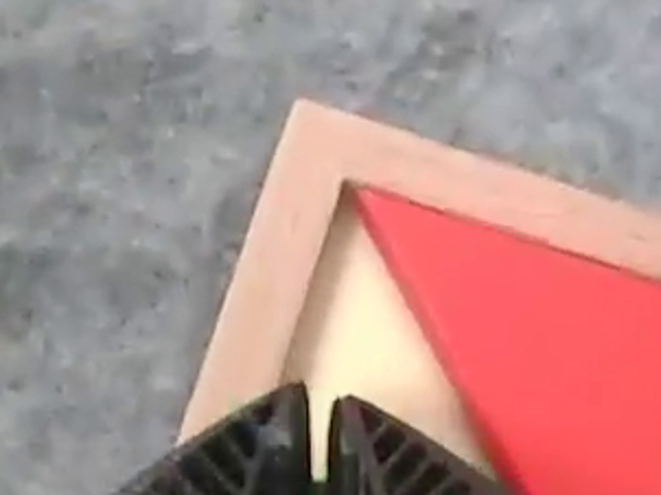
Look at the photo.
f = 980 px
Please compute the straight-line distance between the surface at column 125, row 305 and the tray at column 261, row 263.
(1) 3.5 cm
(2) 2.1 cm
(2)
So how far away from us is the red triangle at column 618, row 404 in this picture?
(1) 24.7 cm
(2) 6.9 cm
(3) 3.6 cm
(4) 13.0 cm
(4)
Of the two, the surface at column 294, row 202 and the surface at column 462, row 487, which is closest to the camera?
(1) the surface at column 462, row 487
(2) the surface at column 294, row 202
(1)
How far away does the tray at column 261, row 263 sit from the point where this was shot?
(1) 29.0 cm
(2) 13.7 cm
(2)
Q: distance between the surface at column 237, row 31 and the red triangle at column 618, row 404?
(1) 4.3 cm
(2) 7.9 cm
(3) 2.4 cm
(2)
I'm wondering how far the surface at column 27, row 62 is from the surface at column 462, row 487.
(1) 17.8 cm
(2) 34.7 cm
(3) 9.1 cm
(3)
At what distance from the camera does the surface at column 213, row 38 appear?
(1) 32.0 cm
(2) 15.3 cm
(2)
